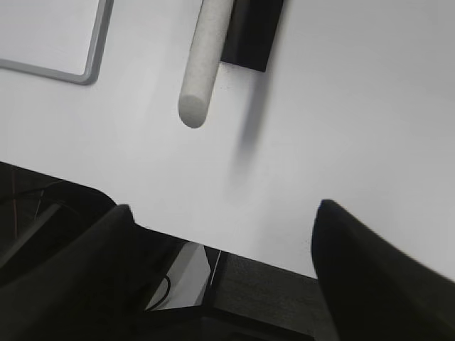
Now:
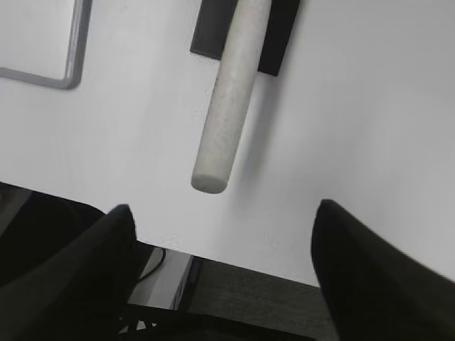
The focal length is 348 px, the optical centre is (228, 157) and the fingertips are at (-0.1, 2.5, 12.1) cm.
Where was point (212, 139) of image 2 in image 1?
[193, 64]
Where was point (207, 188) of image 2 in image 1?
[191, 117]
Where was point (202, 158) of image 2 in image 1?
[186, 82]
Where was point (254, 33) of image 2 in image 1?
out of view
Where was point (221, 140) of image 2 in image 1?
[201, 65]
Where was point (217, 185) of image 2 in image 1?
[198, 110]
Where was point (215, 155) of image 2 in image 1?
[196, 78]
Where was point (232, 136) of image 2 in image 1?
[209, 62]
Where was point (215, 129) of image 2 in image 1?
[196, 56]
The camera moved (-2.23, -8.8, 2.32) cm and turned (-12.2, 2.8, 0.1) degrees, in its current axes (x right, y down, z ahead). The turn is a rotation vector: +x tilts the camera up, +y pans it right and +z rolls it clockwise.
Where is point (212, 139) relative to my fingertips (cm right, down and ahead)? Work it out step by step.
In image 1: (193, 64)
Lens distortion: small
With the camera's turn undone = (193, 64) rotated by (12.2, -2.8, -0.1) degrees = (172, -22)
Shift in y = -22 − 139 = -161 px
Pixels from centre = -22 − 157 = -179 px
Depth = (focal length × move down − pixels from centre × move ahead) / shift = (348 × (-8.8) − (-179) × 2.32) / (-161) = (-3062.4 − (-415.28)) / (-161) = -2647.12 / (-161) = 16.4 cm
Right of the camera = (x − centre x) × depth / focal length = (212 − 228) × 16.4 / 348 = -0.8 cm
Down from the camera = (y − centre y) × depth / focal length = (139 − 157) × 16.4 / 348 = -0.8 cm
Offset = (right, down, depth) − fingertips = (-0.8, -0.8, 16.4) − (-0.1, 2.5, 12.1) = (-0.7, -3.3, 4.3) cm
If I closed now, would that point be between the fingertips? no
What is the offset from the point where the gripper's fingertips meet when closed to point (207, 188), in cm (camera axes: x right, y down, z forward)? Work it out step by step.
In image 1: (191, 117)
Lens distortion: small
With the camera's turn undone = (191, 117) rotated by (12.2, -2.8, -0.1) degrees = (171, 38)
Shift in y = 38 − 188 = -150 px
Pixels from centre = 38 − 157 = -119 px
Depth = (focal length × move down − pixels from centre × move ahead) / shift = (348 × (-8.8) − (-119) × 2.32) / (-150) = (-3062.4 − (-276.08)) / (-150) = -2786.32 / (-150) = 18.6 cm
Right of the camera = (x − centre x) × depth / focal length = (207 − 228) × 18.6 / 348 = -1.1 cm
Down from the camera = (y − centre y) × depth / focal length = (188 − 157) × 18.6 / 348 = 1.7 cm
Offset = (right, down, depth) − fingertips = (-1.1, 1.7, 18.6) − (-0.1, 2.5, 12.1) = (-1.0, -0.8, 6.5) cm
If I closed now, would that point be between the fingertips? no
